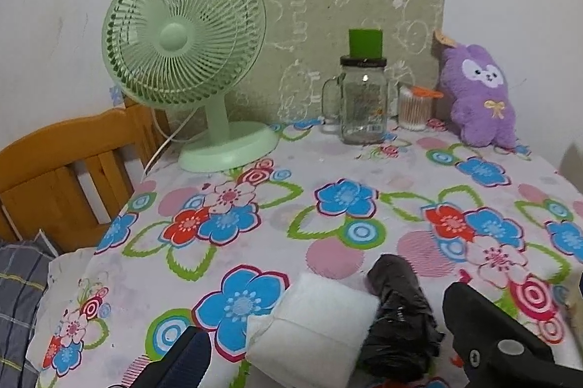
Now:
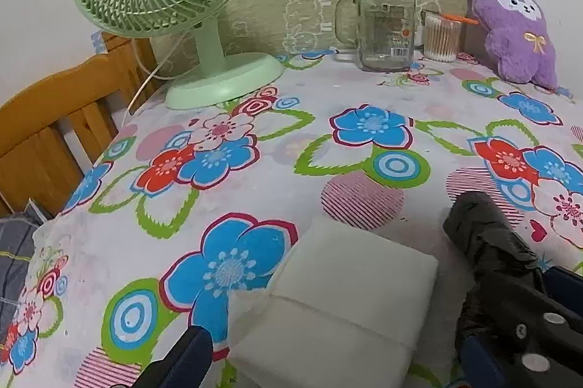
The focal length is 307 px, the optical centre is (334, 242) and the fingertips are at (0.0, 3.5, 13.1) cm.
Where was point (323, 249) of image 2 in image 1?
[306, 293]
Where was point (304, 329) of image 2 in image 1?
[292, 338]
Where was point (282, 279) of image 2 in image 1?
[279, 310]
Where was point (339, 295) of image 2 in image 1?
[315, 319]
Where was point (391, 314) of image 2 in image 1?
[347, 331]
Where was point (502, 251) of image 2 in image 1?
[402, 297]
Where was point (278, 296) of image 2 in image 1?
[277, 318]
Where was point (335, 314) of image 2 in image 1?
[311, 330]
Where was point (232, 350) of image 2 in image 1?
[247, 353]
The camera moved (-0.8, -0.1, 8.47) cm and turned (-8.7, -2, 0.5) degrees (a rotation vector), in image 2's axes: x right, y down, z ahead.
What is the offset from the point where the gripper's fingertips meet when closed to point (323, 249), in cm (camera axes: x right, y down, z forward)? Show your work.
Same point in image 1: (306, 293)
Lens distortion: small
Corrected for the turn = (306, 293) rotated by (8.7, 2, -0.5) degrees = (317, 246)
Disparity in x = 317 - 323 = -6 px, too small to triangulate
Depth ≈ 13.8 cm
Right of the camera = (x - centre x) * depth / focal length = (323 - 334) * 13.8 / 307 = -0.5 cm
Down from the camera = (y - centre y) * depth / focal length = (249 - 242) * 13.8 / 307 = 0.3 cm
From the fingertips = (right, down, depth) - fingertips = (-0.5, 0.3, 13.8) - (0.0, 3.5, 13.1) = (-0.5, -3.2, 0.7) cm
Is that point where the fingertips would close? no
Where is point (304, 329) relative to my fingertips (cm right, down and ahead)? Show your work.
Same point in image 1: (292, 338)
Lens distortion: small
Corrected for the turn = (292, 338) rotated by (8.7, 2, -0.5) degrees = (305, 289)
Disparity in y = 289 - 329 = -40 px
Pixels from centre = 289 - 242 = 47 px
Depth = (focal length * move down - pixels from centre * move ahead) / disparity = (307 * (-0.1) - 47 * 8.47) / (-40) = (-30.7 - 398.09) / (-40) = -428.79 / (-40) = 10.7 cm
Right of the camera = (x - centre x) * depth / focal length = (304 - 334) * 10.7 / 307 = -1.0 cm
Down from the camera = (y - centre y) * depth / focal length = (329 - 242) * 10.7 / 307 = 3.0 cm
From the fingertips = (right, down, depth) - fingertips = (-1.0, 3.0, 10.7) - (0.0, 3.5, 13.1) = (-1.0, -0.5, -2.4) cm
Is that point where the fingertips would close? yes
